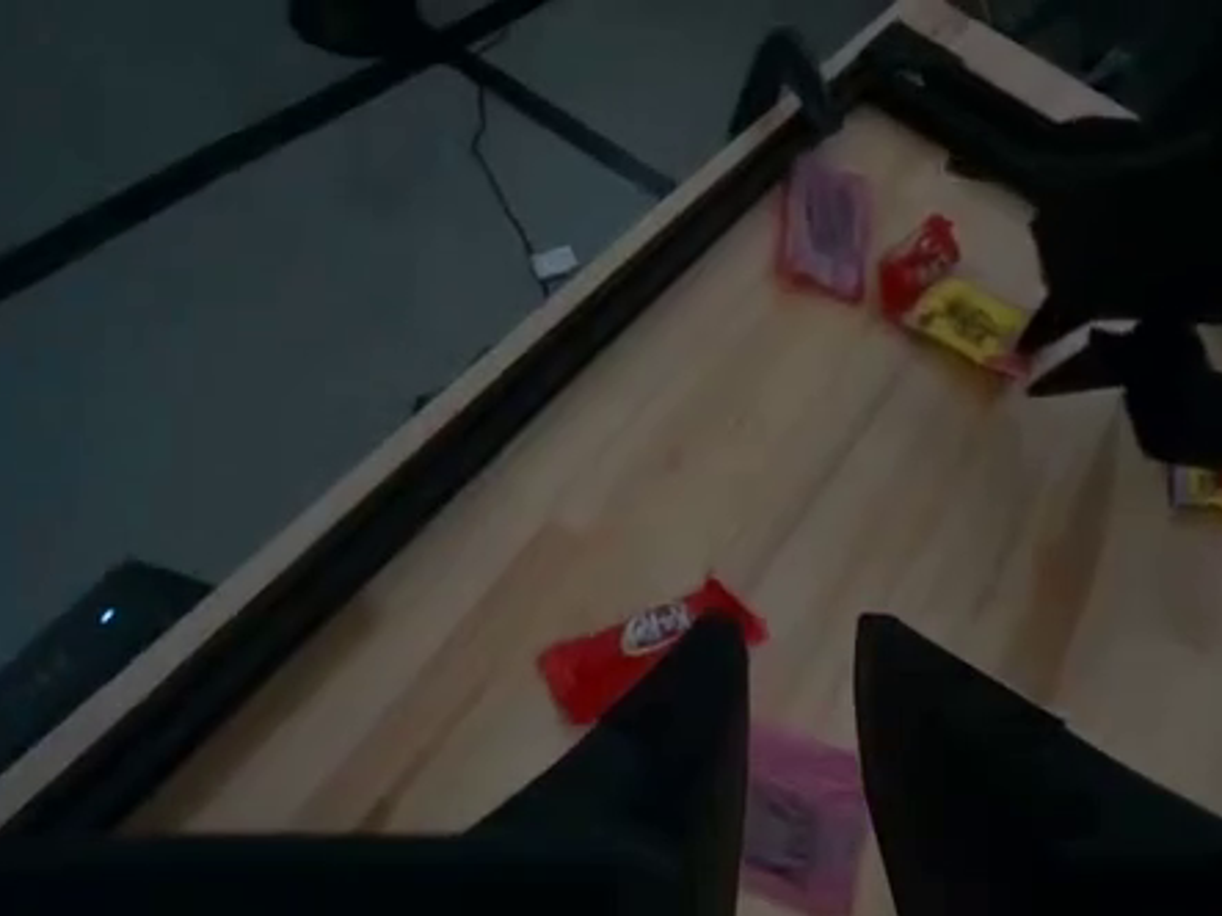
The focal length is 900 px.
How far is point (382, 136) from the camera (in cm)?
168.4
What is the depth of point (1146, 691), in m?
0.433
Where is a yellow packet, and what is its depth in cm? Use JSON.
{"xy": [958, 315], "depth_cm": 53.5}
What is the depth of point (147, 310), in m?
1.363
